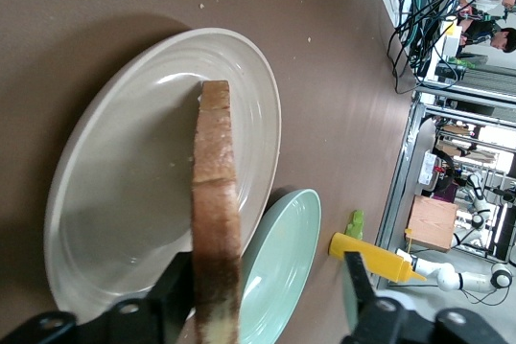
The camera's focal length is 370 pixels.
Input: Which way, left or right, should the beige plate at column 118, row 209 be dragged across the image to reach the slice?
Output: Right
Input: Relative to the camera, is the beige plate at column 118, row 209 closer or farther than the slice?
Output: Farther
Input: Would a 100 millimeters advance along the gripper axis leave the fingertips short of the level of the blue plate at column 277, row 258?
Output: Yep
Input: Which side of the image would the blue plate at column 277, row 258 move toward on its way to the beige plate at column 118, row 209, the left or the right?
Output: Left
